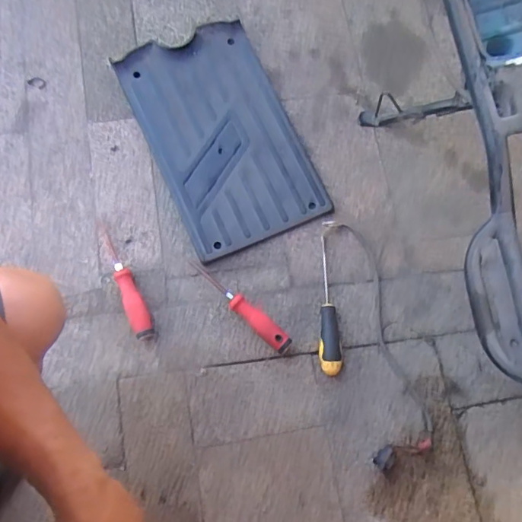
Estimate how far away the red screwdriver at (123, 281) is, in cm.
77.0
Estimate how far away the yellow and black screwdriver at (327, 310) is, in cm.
77.9
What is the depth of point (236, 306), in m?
0.757
